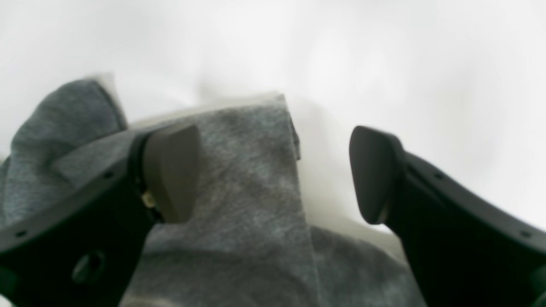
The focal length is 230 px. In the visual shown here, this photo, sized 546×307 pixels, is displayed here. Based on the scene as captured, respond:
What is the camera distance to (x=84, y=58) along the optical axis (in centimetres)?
14.7

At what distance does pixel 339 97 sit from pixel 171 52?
10.8 cm

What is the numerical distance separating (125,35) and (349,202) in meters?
0.176

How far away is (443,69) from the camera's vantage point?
13.9cm

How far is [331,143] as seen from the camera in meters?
0.147

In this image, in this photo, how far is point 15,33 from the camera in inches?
5.79

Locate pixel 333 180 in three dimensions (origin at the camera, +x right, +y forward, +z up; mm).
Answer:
(38, 149, -17)

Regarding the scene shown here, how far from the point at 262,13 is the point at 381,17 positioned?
71 millimetres

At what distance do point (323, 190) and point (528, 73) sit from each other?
13.9 centimetres

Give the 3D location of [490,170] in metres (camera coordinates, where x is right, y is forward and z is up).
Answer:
(0.134, 0.142, -0.010)

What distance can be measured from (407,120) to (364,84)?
0.113ft

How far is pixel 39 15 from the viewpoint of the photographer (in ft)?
0.476

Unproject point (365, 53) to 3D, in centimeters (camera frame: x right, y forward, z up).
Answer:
(5.5, 14.1, 6.1)

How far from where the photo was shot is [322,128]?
0.481 feet

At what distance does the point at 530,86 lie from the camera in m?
0.136

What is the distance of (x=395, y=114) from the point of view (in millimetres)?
144

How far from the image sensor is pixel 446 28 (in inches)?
5.32
